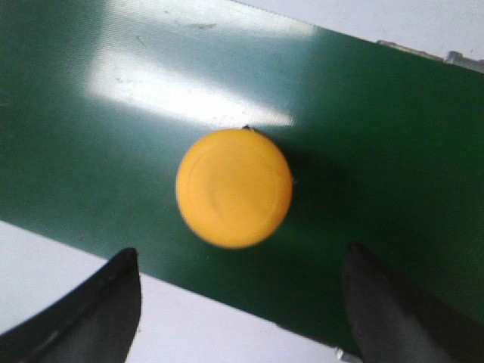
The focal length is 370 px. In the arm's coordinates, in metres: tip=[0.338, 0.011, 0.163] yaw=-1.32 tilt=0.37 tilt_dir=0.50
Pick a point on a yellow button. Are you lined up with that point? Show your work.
Yellow button: pixel (234, 179)
Where the gripper would land: (262, 232)
Error right in the image ≈ -0.006 m
Error up in the image ≈ 0.029 m
Image right, in the arm's axes = (cos(yaw), sin(yaw)) = (cos(-1.32), sin(-1.32)) = (0.248, -0.969)
Image up, in the arm's axes = (-sin(yaw), cos(yaw)) = (0.969, 0.248)
Move = error right · image right + error up · image up = -0.006 · (0.248, -0.969) + 0.029 · (0.969, 0.248) = (0.027, 0.013) m
Target = tip + move = (0.338, 0.011) + (0.027, 0.013) = (0.365, 0.024) m
Length of the move = √(0.027² + 0.013²) = 0.030 m
Lined up (within 0.02 m)? 0.030 ≥ 0.02, so no
